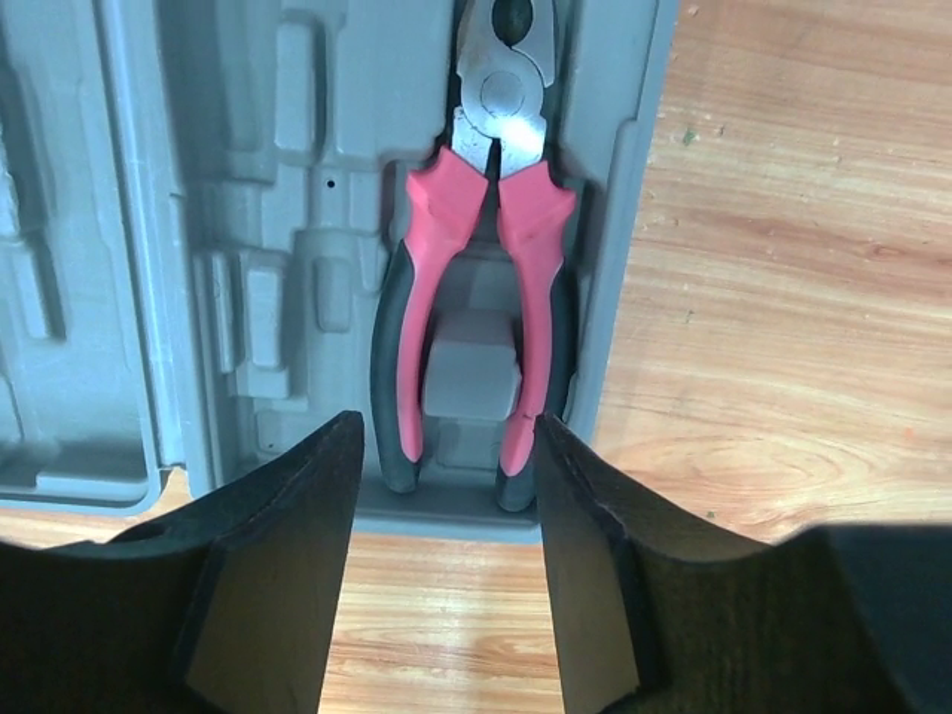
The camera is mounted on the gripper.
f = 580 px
(1) my fingertips and the grey moulded plastic case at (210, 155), less than 200 mm apart? Yes or no?
Solution: yes
